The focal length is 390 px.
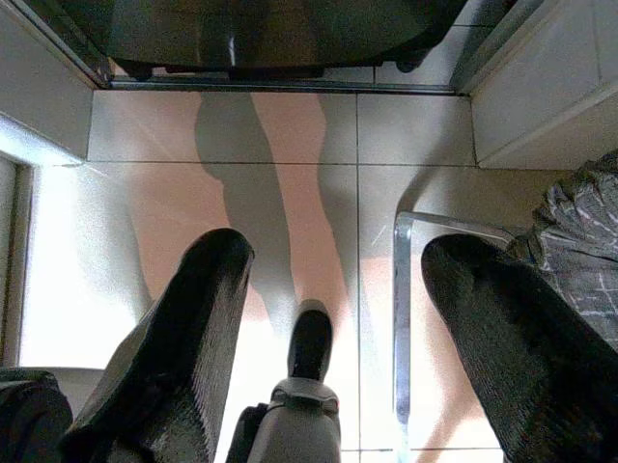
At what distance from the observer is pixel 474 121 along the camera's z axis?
2.216ft

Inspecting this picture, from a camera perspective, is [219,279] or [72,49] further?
[72,49]

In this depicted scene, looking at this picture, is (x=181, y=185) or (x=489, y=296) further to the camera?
(x=181, y=185)

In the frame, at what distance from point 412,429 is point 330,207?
40.0 centimetres

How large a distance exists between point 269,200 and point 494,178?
396 mm

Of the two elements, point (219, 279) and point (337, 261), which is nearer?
point (219, 279)

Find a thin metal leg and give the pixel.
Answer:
(401, 317)

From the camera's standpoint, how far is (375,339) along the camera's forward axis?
657 mm

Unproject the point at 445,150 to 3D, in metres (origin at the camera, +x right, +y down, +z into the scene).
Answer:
(0.243, -0.134, 0.681)

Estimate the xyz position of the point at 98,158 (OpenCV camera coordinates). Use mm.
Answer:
(-369, -121, 685)

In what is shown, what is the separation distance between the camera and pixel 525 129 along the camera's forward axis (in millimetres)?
520

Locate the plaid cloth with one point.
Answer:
(580, 240)

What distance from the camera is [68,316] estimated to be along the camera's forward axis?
66.3 centimetres

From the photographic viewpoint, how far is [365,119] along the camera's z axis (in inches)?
26.88

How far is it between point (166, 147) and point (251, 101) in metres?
0.17

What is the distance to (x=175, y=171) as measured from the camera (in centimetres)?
67.8

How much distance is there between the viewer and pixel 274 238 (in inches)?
26.37

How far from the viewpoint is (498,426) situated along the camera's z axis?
7.4 centimetres

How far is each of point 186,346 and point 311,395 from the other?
12.69 inches
